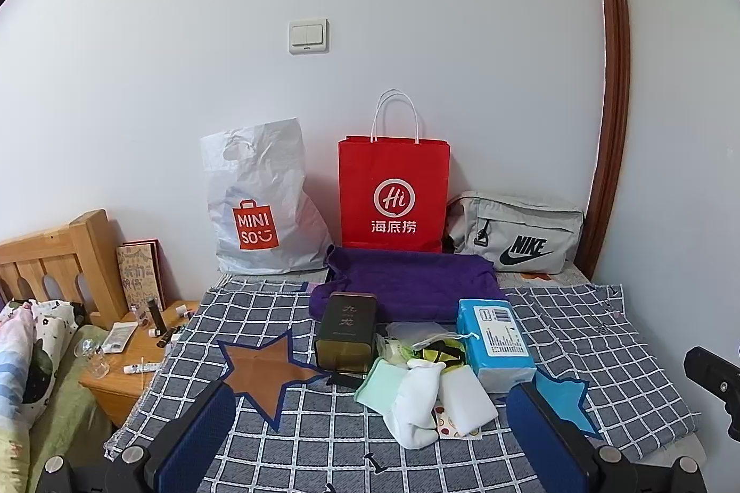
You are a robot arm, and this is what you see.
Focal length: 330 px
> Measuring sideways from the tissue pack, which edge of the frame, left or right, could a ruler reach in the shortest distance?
right
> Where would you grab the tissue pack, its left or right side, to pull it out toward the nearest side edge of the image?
right
